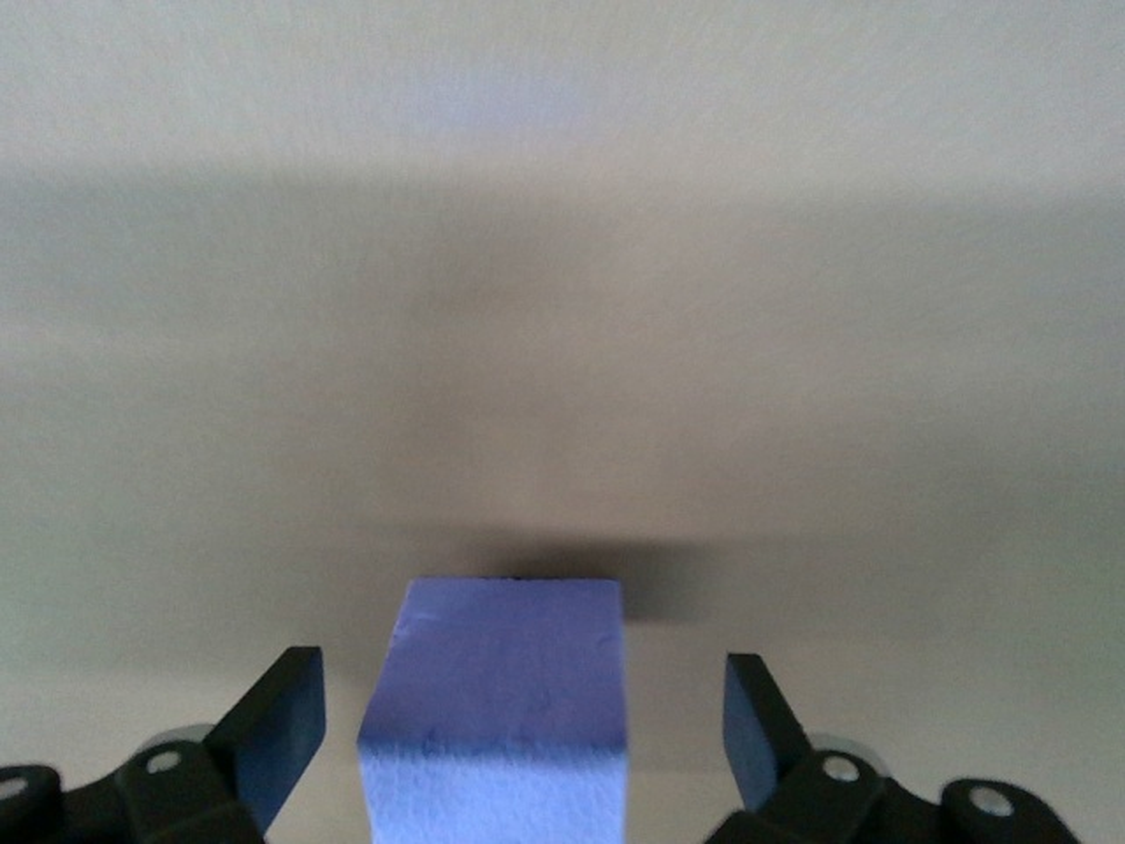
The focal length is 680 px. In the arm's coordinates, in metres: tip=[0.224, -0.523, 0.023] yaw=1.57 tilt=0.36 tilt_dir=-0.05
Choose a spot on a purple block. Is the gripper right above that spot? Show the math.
Purple block: pixel (494, 725)
Going straight down, the gripper lands at: (525, 687)
Offset right in the image ≈ -0.005 m
Offset up in the image ≈ 0.011 m, after correcting for the viewing angle (in raw pixels, the point is below the landing spot)
Image right, in the arm's axes = (cos(yaw), sin(yaw)) = (cos(1.57), sin(1.57)) = (0.001, 1.000)
Image up, in the arm's axes = (-sin(yaw), cos(yaw)) = (-1.000, 0.001)
Move = offset right · image right + offset up · image up = -0.005 · (0.001, 1.000) + 0.011 · (-1.000, 0.001) = (-0.011, -0.005) m
Goal = tip + move = (0.224, -0.523) + (-0.011, -0.005) = (0.213, -0.528) m
Length of the move = √((-0.011)² + (-0.005)²) = 0.012 m
Lined up (within 0.02 m)? 0.012 < 0.02, so yes
